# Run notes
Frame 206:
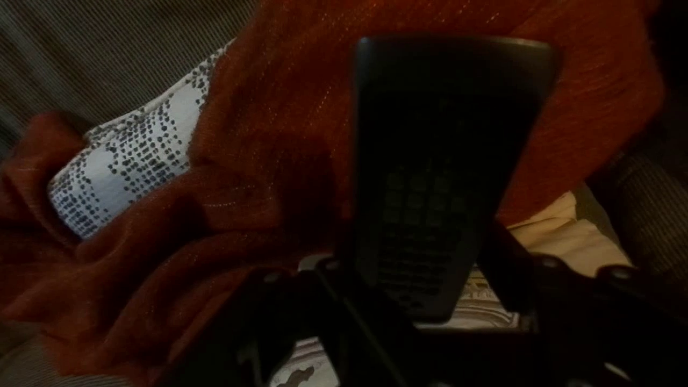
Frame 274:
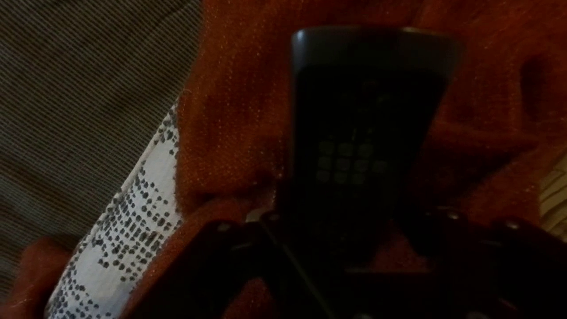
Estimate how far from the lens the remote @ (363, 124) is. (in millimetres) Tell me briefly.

The depth of the remote @ (363, 124) is 115 mm.

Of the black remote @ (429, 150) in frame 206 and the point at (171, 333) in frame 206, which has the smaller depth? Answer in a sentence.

Weighing the black remote @ (429, 150) in frame 206 against the point at (171, 333) in frame 206 for camera distance, the nearer is the black remote @ (429, 150) in frame 206.

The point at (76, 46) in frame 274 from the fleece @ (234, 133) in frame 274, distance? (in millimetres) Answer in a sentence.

The fleece @ (234, 133) in frame 274 lies at a distance from the point at (76, 46) in frame 274 of about 301 mm.

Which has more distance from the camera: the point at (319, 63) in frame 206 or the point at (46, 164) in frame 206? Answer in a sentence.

From the camera's viewpoint, the farther of the point at (46, 164) in frame 206 and the point at (319, 63) in frame 206 is the point at (46, 164) in frame 206.

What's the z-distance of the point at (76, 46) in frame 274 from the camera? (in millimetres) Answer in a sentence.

The point at (76, 46) in frame 274 is at a depth of 382 mm.

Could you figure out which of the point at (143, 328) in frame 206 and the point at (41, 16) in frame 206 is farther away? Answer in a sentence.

Ranking the point at (143, 328) in frame 206 and the point at (41, 16) in frame 206 by depth, the farther comes out as the point at (41, 16) in frame 206.

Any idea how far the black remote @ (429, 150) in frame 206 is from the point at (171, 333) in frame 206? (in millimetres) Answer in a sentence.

The black remote @ (429, 150) in frame 206 and the point at (171, 333) in frame 206 are 362 mm apart.

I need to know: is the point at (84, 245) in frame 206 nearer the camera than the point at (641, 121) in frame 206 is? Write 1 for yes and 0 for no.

0

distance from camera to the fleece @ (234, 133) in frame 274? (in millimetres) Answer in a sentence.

From where the picture was taken, the fleece @ (234, 133) in frame 274 is about 207 mm away.

